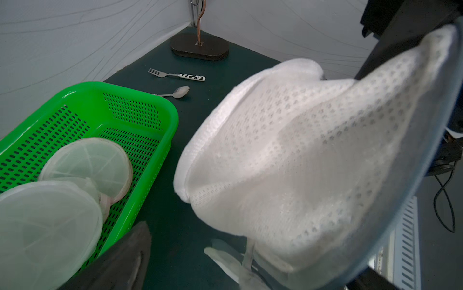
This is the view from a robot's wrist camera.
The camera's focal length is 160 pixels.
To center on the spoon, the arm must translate left.
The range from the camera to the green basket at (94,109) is 374 mm.
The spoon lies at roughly 464 mm from the camera.
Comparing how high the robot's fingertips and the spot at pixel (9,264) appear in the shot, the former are higher.
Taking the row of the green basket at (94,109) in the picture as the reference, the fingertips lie below it.
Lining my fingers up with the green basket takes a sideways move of 309 mm to the left.
